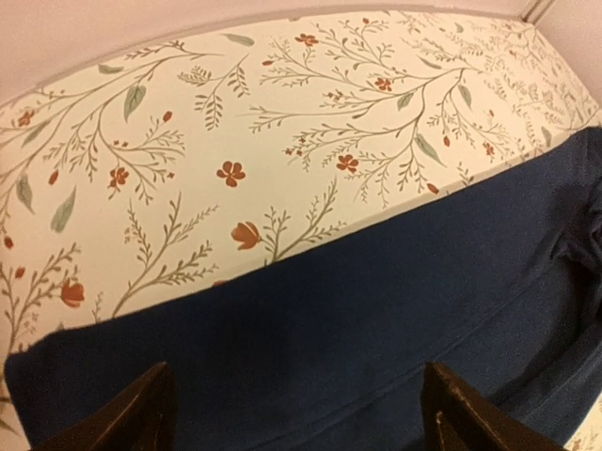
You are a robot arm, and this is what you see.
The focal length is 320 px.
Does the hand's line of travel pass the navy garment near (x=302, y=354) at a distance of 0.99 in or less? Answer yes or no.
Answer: no
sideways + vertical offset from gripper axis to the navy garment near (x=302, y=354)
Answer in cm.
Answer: 0.2 cm to the right and 3.9 cm down
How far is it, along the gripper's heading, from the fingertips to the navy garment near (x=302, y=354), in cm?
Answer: around 4.6 cm
